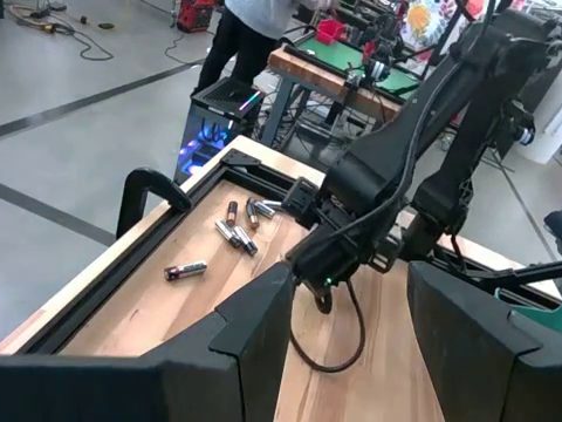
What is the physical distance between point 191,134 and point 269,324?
1.844 metres

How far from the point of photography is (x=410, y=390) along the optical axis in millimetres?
437

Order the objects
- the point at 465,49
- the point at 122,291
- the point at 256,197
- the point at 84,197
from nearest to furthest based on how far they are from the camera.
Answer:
the point at 465,49 → the point at 122,291 → the point at 256,197 → the point at 84,197

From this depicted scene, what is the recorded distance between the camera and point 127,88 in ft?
9.178

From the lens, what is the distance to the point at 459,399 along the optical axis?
7.3 cm

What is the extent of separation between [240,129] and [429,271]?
1746 mm

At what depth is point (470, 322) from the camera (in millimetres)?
68

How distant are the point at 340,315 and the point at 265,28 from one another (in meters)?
1.807

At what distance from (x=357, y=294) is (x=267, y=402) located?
488 millimetres

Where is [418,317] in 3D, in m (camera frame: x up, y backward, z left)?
(-0.027, -0.094, -0.035)

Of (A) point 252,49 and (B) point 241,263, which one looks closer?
(B) point 241,263

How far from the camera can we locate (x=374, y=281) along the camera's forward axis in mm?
580

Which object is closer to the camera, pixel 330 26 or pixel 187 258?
pixel 187 258

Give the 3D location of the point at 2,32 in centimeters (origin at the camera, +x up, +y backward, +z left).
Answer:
(124.1, -284.4, 192.0)

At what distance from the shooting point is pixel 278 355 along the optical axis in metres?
0.085

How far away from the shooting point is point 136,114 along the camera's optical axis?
2554 mm

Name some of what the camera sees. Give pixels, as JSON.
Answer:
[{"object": "person", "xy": [251, 36]}]

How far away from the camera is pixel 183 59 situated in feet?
12.053
